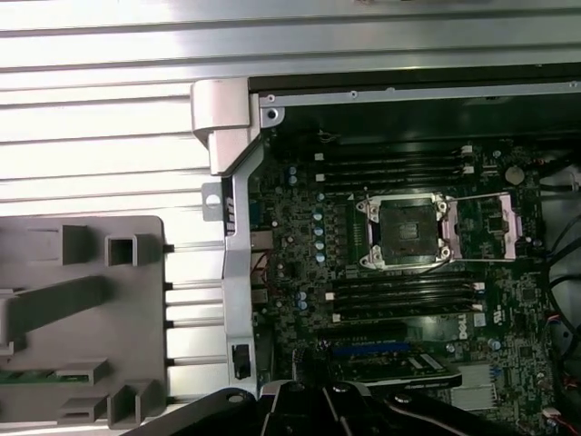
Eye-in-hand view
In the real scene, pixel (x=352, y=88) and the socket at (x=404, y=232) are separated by 7.4 inches, point to point.
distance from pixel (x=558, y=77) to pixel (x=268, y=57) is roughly 10.5 inches
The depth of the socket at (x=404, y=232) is 14.3 inches.
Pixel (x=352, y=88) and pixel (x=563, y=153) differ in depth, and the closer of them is pixel (x=352, y=88).
